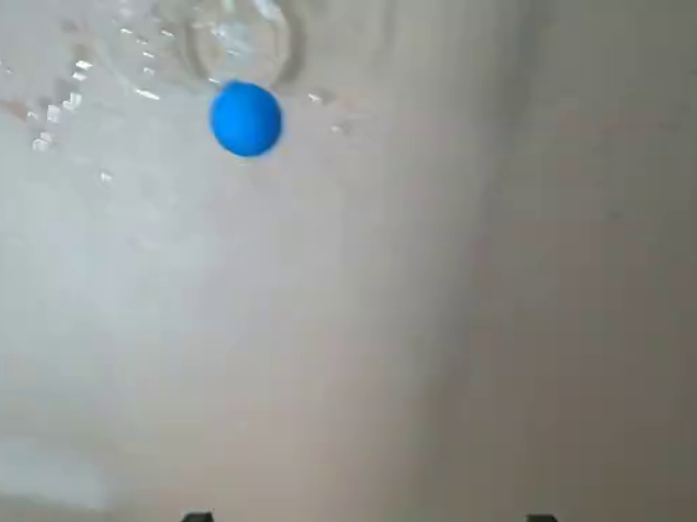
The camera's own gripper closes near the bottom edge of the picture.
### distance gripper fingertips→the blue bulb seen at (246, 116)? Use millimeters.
195

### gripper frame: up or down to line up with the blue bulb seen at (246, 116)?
up

